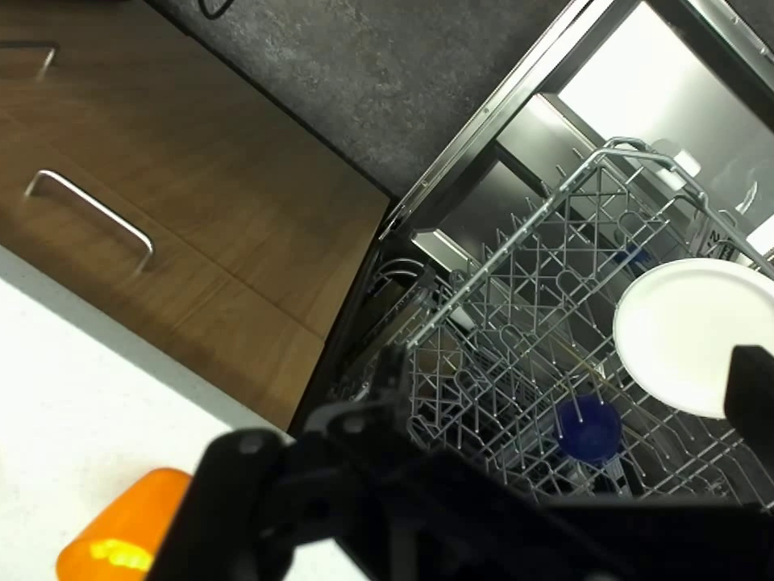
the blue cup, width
My estimate is 8.0 centimetres.
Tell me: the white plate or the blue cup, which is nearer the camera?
Looks like the white plate.
